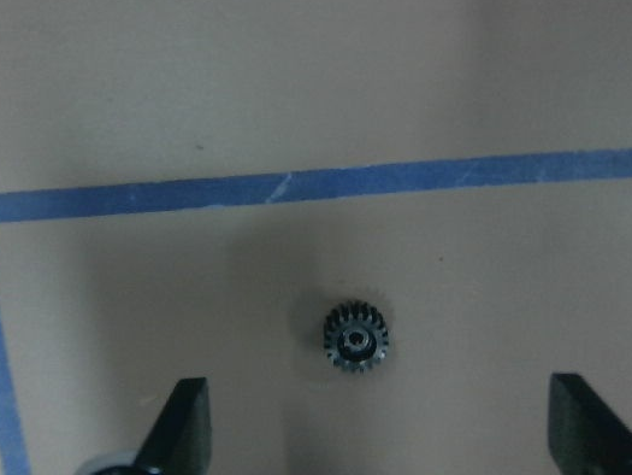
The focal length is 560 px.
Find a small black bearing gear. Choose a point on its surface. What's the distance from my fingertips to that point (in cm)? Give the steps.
Where the fingertips would meet: pixel (375, 388), depth ≈ 16.0 cm
Small black bearing gear: pixel (356, 342), depth ≈ 19.2 cm
Ahead = object depth − fingertip depth = 19.2 − 16.0 = 3.2 cm
Right of the fingertips ≈ -0.4 cm
Down from the fingertips ≈ -0.4 cm
Distance = √(ahead² + right² + down²) = √(3.2² + (-0.4)² + (-0.4)²) = 3.2 cm
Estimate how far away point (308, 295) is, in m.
0.193
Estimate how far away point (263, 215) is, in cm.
18.6
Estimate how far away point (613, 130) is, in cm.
18.4
